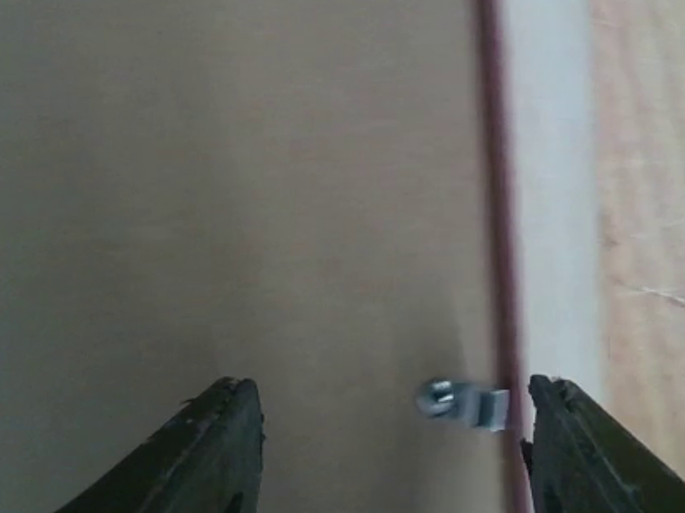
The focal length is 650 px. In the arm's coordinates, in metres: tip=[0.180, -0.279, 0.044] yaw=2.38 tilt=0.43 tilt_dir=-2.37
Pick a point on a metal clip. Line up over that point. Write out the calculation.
Metal clip: pixel (480, 407)
Where the gripper would land: (393, 353)
Offset right in the image ~ 0.017 m
Offset up in the image ~ -0.009 m
Image right, in the arm's axes = (cos(yaw), sin(yaw)) = (cos(2.38), sin(2.38)) = (-0.724, 0.690)
Image up, in the arm's axes = (-sin(yaw), cos(yaw)) = (-0.690, -0.724)
Move = offset right * image right + offset up * image up = 0.017 * (-0.724, 0.690) + (-0.009) * (-0.690, -0.724) = (-0.006, 0.018) m
Target = tip + move = (0.180, -0.279) + (-0.006, 0.018) = (0.174, -0.261) m
Length of the move = sqrt((-0.006)**2 + 0.018**2) = 0.019 m
Lined up before moving (within 0.02 m)? 0.019 < 0.02, so yes
